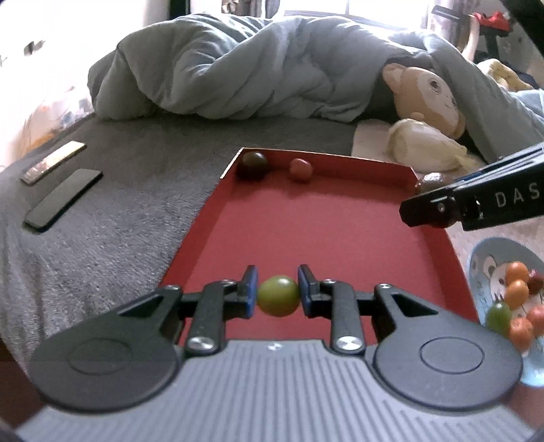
Question: Camera-to-spot at pixel [337, 65] range?
[A] 11.3 cm
[B] 100.0 cm
[C] 48.4 cm
[D] 23.4 cm
Answer: [C] 48.4 cm

Question: What is the depth value of the spot at pixel [101, 291]?
[A] 6.8 cm
[B] 28.9 cm
[C] 17.8 cm
[D] 11.0 cm
Answer: [C] 17.8 cm

Question: Estimate, in the real 3D scene, the distance from the spot at pixel [316, 145] to the spot at pixel [337, 65].
[A] 23.2 cm
[B] 33.4 cm
[C] 69.5 cm
[D] 48.2 cm
Answer: [A] 23.2 cm

